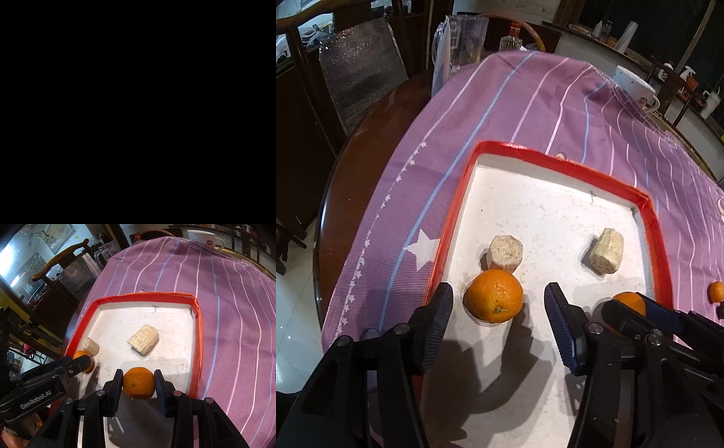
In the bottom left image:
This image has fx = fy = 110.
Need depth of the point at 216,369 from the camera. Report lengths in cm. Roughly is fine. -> Looks like 11 cm.
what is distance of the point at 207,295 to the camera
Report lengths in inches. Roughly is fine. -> Roughly 6 in.
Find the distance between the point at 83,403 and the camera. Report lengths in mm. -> Roughly 63 mm from the viewpoint.
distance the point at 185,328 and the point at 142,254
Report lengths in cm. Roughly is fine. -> 26 cm or so.
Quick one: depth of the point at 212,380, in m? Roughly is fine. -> 0.10 m, roughly.
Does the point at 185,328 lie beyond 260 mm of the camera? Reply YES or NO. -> NO.
